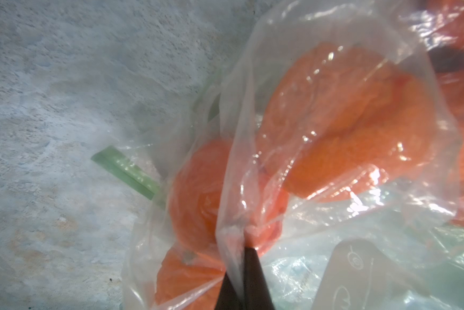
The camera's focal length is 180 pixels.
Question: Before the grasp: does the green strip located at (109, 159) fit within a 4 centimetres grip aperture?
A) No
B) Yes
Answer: B)

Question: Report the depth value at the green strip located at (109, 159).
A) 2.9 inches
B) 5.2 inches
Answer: B)

